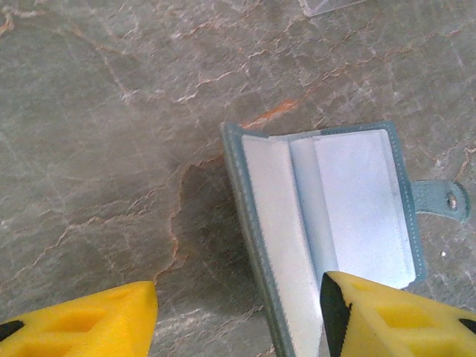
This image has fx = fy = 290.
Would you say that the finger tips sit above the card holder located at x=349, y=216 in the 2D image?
No.
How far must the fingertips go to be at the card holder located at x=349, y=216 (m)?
Around 0.099 meters to the card holder located at x=349, y=216.
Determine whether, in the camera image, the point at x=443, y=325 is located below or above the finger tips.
The point at x=443, y=325 appears below the finger tips in the camera image.
